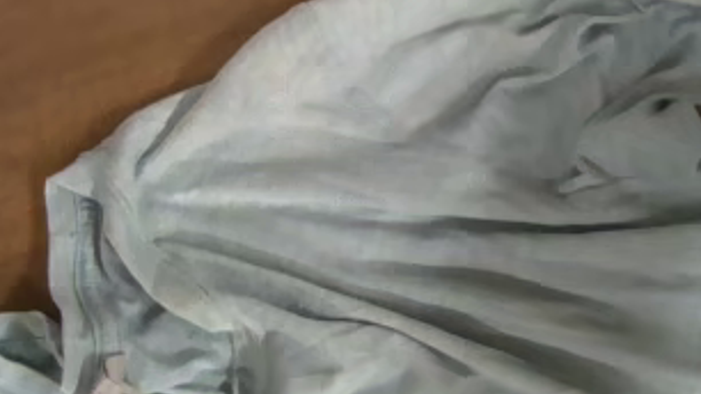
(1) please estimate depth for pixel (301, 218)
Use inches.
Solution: roughly 12.9 in
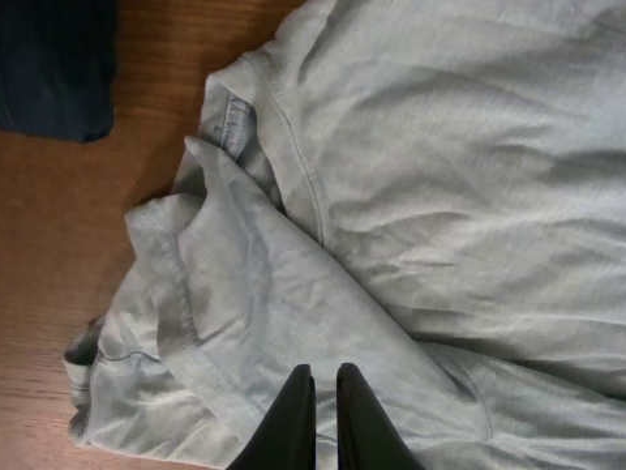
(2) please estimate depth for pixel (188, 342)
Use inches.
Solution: roughly 7.9 in
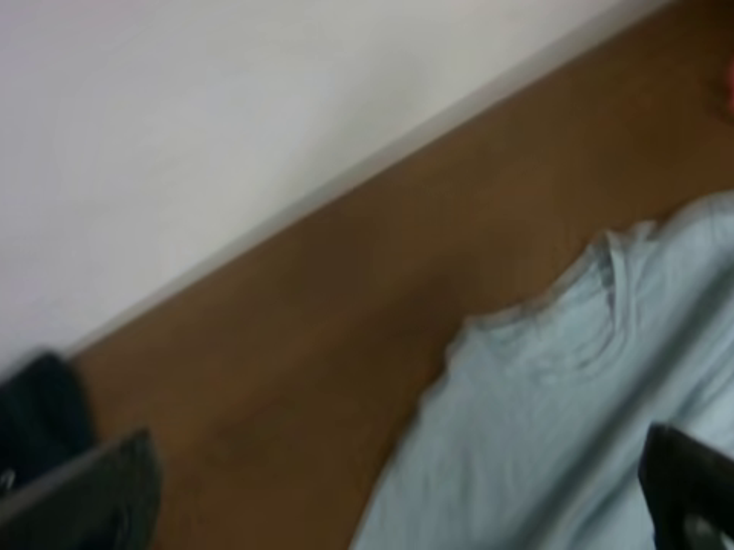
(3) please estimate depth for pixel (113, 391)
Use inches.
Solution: roughly 18.8 in
